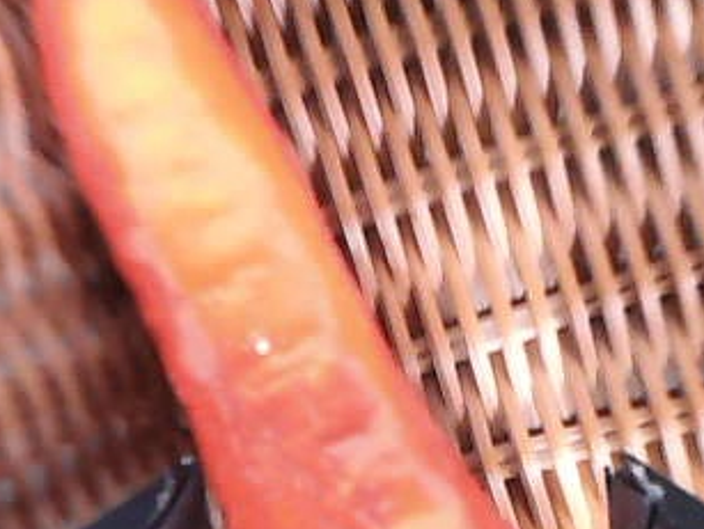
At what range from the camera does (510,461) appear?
6.27 inches

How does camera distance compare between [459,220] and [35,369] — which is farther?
[459,220]

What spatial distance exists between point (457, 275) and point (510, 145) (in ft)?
0.07

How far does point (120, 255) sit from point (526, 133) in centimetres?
6.4

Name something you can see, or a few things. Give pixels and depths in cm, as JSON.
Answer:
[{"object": "carrot", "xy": [276, 420], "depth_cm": 12.8}]

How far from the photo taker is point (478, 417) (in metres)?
0.16

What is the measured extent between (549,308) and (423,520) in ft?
0.15

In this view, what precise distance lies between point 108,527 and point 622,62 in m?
0.10

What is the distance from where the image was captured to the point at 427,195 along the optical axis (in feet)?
0.52

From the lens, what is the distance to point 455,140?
0.16 m

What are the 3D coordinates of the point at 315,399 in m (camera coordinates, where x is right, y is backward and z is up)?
(-0.004, -0.128, -0.017)

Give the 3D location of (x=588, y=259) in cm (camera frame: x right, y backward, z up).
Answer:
(3.6, -15.8, 0.1)

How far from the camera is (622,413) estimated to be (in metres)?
0.16

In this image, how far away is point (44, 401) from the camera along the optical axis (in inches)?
5.19

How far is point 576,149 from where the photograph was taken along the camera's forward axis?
15.8 centimetres

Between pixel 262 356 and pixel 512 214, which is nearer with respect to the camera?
pixel 262 356

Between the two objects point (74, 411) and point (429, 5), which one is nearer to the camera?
point (74, 411)

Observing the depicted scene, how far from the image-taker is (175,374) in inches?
5.20
